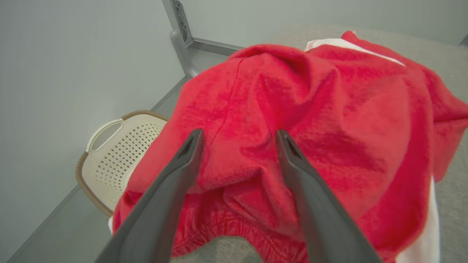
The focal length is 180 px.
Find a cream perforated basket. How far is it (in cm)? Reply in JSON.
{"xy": [117, 153], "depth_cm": 51.3}
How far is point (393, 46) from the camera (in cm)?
24.0
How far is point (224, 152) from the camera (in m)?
0.099
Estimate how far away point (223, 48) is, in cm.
86.4
